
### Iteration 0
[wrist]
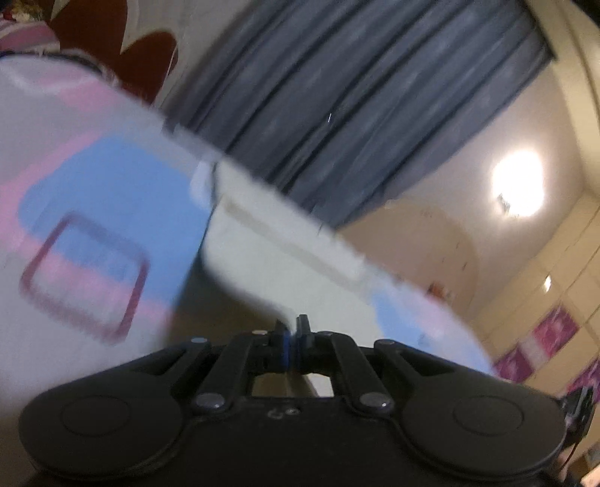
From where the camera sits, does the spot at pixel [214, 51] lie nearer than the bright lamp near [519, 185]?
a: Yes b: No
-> a: Yes

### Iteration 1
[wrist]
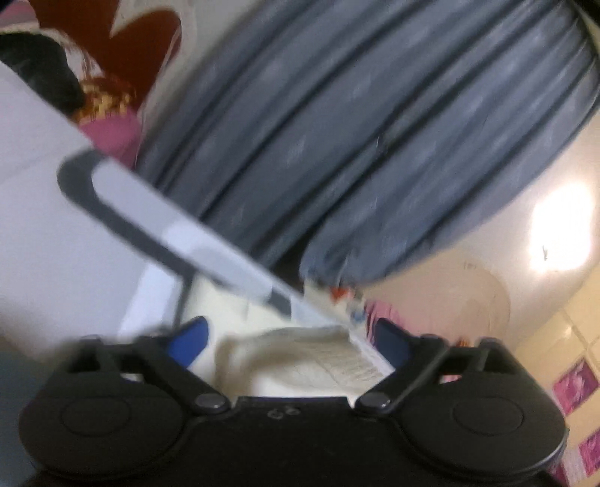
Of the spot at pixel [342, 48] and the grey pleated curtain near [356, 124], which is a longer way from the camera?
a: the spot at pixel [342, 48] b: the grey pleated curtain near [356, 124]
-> b: the grey pleated curtain near [356, 124]
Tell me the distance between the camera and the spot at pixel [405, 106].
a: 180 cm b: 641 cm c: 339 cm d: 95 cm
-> d: 95 cm
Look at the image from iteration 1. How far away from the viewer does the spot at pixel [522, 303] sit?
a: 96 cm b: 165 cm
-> b: 165 cm
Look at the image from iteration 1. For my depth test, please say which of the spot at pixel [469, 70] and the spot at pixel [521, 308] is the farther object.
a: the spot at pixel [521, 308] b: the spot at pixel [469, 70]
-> a: the spot at pixel [521, 308]
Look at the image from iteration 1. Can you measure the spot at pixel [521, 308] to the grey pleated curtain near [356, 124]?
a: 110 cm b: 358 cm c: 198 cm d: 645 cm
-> c: 198 cm
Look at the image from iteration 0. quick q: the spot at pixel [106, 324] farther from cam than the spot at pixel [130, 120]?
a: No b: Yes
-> a: No
